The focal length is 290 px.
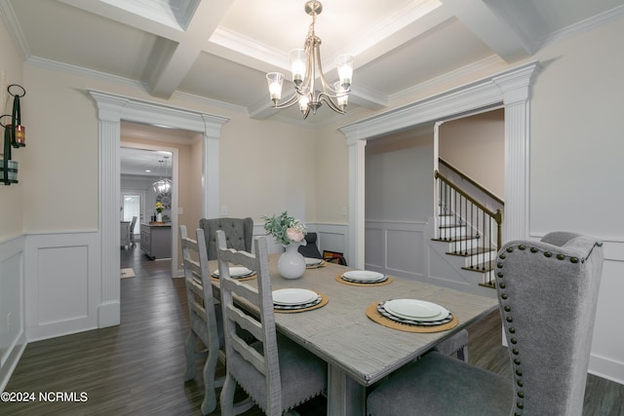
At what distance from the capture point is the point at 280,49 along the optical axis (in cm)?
238

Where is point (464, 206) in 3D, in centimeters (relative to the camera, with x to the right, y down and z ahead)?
(262, -3, 491)

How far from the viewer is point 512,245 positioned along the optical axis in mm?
662

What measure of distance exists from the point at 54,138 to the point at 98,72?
756 millimetres

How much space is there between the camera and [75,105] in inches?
106

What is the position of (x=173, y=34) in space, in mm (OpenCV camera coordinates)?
(-960, -1199, 1975)

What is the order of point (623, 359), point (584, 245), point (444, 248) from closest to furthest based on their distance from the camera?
point (584, 245)
point (623, 359)
point (444, 248)

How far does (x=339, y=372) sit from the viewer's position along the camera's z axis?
3.48 feet

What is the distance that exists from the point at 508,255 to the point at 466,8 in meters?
1.72

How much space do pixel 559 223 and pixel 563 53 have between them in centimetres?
125

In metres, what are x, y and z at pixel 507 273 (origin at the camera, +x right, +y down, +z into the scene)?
(0.46, 0.15, 0.67)

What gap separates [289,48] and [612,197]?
2578mm

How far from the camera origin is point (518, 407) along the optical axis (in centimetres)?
70

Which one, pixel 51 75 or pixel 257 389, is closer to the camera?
pixel 257 389

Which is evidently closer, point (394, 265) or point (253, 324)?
point (253, 324)

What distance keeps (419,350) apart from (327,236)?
3.26 meters

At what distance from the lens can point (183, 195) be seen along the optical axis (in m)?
5.16

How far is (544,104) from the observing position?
7.16 ft

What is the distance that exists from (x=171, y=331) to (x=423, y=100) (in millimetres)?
3357

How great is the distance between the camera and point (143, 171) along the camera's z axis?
9.77m

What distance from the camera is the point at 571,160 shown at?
2.07 m

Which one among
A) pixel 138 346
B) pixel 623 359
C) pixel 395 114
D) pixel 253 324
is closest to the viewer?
pixel 253 324
